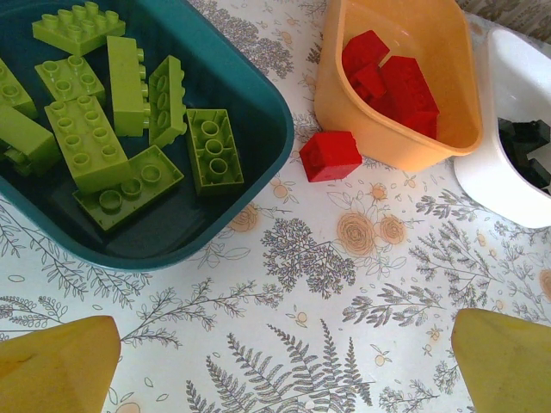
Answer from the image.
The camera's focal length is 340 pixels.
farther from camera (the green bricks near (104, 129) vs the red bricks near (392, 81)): the red bricks
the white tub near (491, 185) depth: 0.341m
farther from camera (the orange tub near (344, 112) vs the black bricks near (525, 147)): the black bricks
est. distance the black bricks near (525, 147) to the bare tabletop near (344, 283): 0.309m
